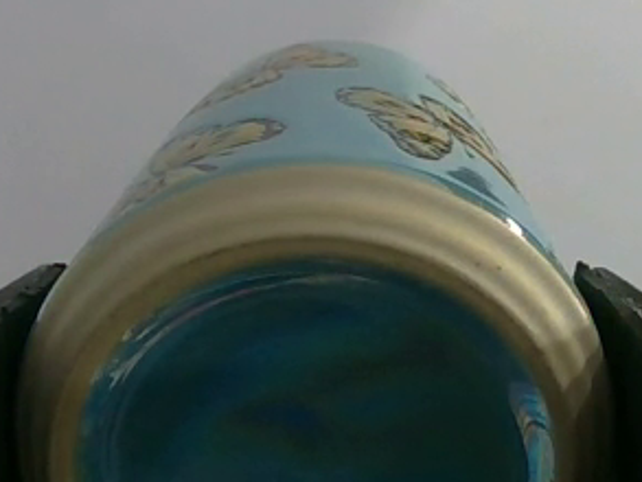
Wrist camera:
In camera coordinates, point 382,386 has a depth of 4.4 inches.
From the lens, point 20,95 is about 30.9 inches away.
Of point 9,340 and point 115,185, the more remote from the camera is point 115,185.
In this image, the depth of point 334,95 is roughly 5.5 inches.
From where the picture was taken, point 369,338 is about 4.3 inches away.
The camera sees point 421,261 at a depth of 4.1 inches.
